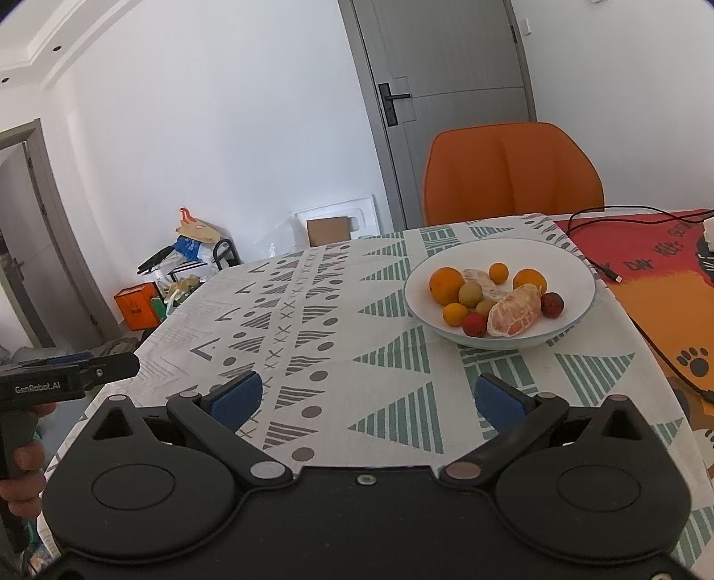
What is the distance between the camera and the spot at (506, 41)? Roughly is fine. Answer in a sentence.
Looking through the camera, the spot at (506, 41) is about 124 cm away.

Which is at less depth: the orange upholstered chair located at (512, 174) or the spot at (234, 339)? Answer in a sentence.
Comparing how far the orange upholstered chair located at (512, 174) and the spot at (234, 339) are from the camera, the nearer is the spot at (234, 339).

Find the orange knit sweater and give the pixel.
No orange knit sweater in view, so I can't say.

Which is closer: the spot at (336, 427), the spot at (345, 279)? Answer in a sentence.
Between the spot at (336, 427) and the spot at (345, 279), the one closer to the camera is the spot at (336, 427).

